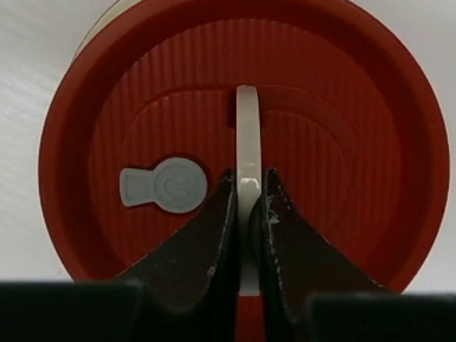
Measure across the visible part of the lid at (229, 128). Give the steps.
Real size ≈ 11.0 cm
Edges: (46, 121), (445, 137)
Apparent size = √((445 − 46)² + (137 − 121)²) = 399 px
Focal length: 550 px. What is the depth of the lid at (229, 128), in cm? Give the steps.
Distance = focal length × real size ÷ apparent size = 550 × 11.0 ÷ 399 = 15.2 cm
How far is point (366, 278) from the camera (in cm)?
8.3
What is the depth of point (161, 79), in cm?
15.1
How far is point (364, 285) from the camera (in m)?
0.080
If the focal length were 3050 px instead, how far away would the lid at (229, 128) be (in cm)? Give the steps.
Distance = focal length × real size ÷ apparent size = 3050 × 11.0 ÷ 399 = 84.1 cm
